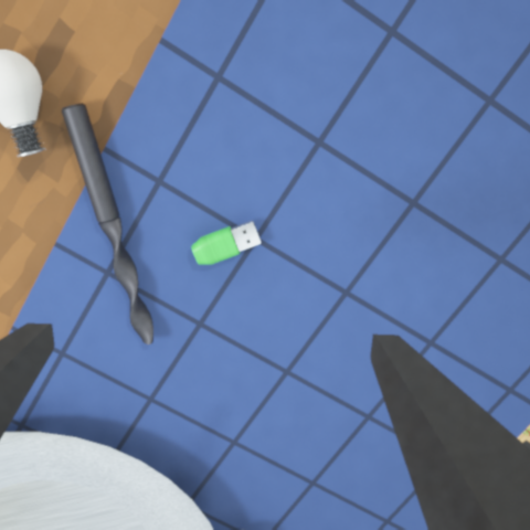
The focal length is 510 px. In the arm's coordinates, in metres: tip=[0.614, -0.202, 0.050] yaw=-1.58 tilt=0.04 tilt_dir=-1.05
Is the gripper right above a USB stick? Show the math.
USB stick: at (225, 243)
Going straight down, the gripper lands at: (220, 234)
Offset right in the image ≈ 0.002 m
Offset up in the image ≈ -0.004 m
Image right, in the arm's axes = (cos(yaw), sin(yaw)) = (cos(-1.58), sin(-1.58)) = (-0.009, -1.000)
Image up, in the arm's axes = (-sin(yaw), cos(yaw)) = (1.000, -0.009)
Move = offset right × image right + offset up × image up = 0.002 × (-0.009, -1.000) + (-0.004) × (1.000, -0.009) = (-0.004, -0.002) m
Goal = tip + move = (0.614, -0.202) + (-0.004, -0.002) = (0.610, -0.204) m
Length of the move = √((-0.004)² + (-0.002)²) = 0.004 m
Lined up (within 0.02 m)? 0.004 < 0.02, so yes
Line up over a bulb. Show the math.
Bulb: at (10, 95)
Going straight down, the gripper lands at: (220, 234)
Offset right in the image ≈ -0.091 m
Offset up in the image ≈ 0.065 m
Image right, in the arm's axes = (cos(yaw), sin(yaw)) = (cos(-1.58), sin(-1.58)) = (-0.009, -1.000)
Image up, in the arm's axes = (-sin(yaw), cos(yaw)) = (1.000, -0.009)
Move = offset right × image right + offset up × image up = -0.091 × (-0.009, -1.000) + 0.065 × (1.000, -0.009) = (0.066, 0.090) m
Goal = tip + move = (0.614, -0.202) + (0.066, 0.090) = (0.680, -0.112) m
Length of the move = √(0.066² + 0.090²) = 0.112 m
Lined up to begin with (within 0.02 m)? 0.112 ≥ 0.02, so no
